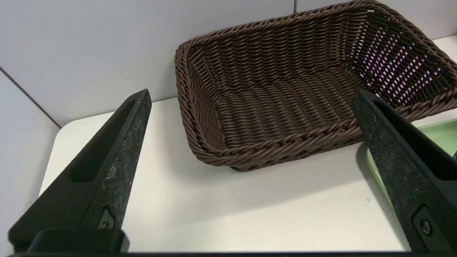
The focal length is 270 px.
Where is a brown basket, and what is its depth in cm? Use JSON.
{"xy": [309, 86], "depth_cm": 41.4}
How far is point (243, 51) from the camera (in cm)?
38.6
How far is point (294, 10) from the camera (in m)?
0.375
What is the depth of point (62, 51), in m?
0.357
